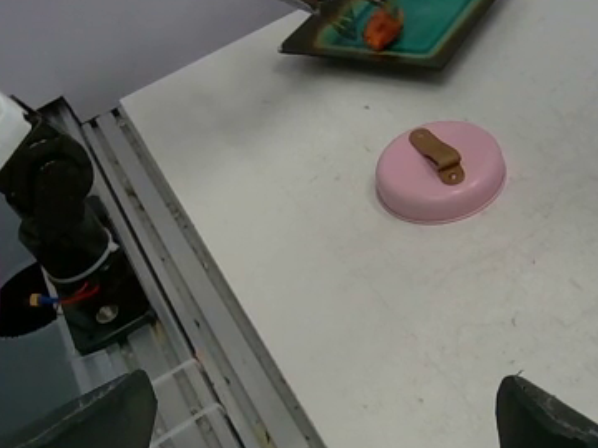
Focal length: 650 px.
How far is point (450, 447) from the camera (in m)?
0.41
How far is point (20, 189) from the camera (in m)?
0.49
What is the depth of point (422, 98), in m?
0.64
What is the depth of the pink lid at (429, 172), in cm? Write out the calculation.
True span ≈ 10.5 cm
Endpoints: (377, 172), (505, 172)
Span in pixels = 505 − 377 = 128 px
Distance = focal length × true span ÷ span in pixels = 650 × 10.5 ÷ 128 = 53.3 cm
